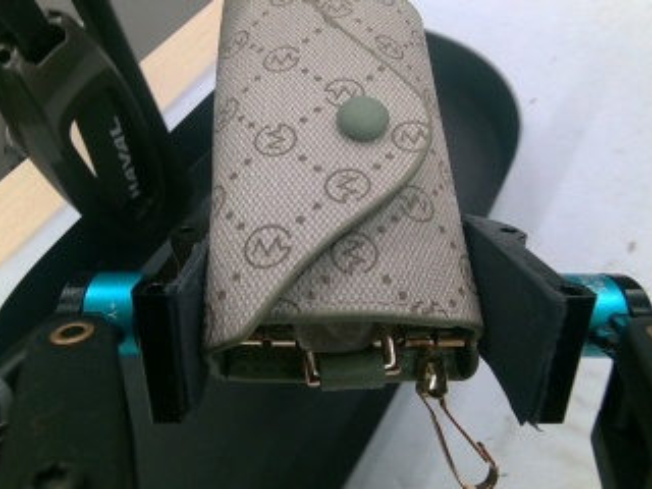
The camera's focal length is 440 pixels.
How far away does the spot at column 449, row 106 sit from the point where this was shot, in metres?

0.256 m

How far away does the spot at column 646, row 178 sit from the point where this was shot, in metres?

0.231 m

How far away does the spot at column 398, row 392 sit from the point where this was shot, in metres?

0.178 m

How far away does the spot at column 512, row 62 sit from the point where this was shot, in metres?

0.283 m

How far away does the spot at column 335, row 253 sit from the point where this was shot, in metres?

0.073 m

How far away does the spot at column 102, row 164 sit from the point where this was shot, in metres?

0.153 m

